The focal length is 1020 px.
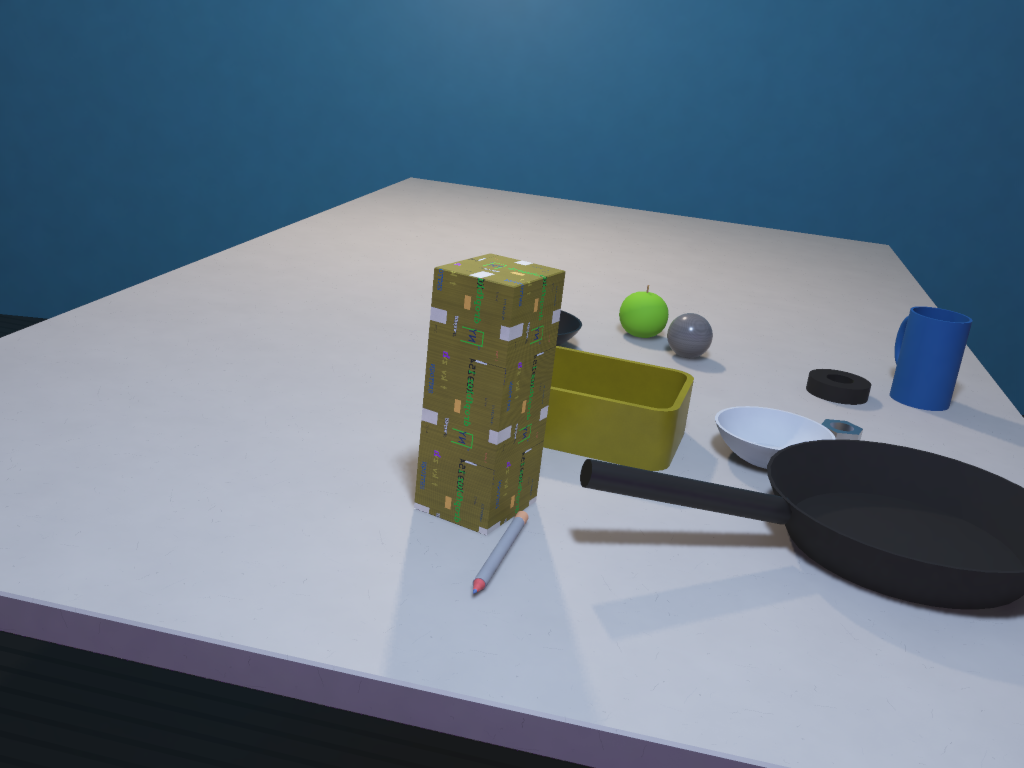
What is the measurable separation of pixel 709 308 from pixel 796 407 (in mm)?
418

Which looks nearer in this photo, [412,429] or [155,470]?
[155,470]

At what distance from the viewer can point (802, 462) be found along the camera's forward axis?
3.005 feet

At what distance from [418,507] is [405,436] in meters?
0.15

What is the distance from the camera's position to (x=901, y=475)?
0.94 meters

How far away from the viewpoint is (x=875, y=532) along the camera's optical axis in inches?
33.81

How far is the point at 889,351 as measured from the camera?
142.7 cm

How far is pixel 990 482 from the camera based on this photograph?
2.952ft

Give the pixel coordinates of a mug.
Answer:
(929, 357)

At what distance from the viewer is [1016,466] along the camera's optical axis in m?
1.05

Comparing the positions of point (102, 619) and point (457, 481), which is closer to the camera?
point (102, 619)

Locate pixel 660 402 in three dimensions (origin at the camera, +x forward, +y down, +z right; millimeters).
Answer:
(1052, 19, 153)

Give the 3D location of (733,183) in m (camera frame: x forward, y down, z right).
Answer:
(3.305, -0.648, 0.716)

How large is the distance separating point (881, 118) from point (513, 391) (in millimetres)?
2871

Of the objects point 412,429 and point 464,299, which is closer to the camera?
point 464,299

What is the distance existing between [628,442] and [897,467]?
24.8 centimetres

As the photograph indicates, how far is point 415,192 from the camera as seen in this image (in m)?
2.26

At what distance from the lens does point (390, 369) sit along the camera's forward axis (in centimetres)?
112.7

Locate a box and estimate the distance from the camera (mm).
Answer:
[487,389], 753 mm
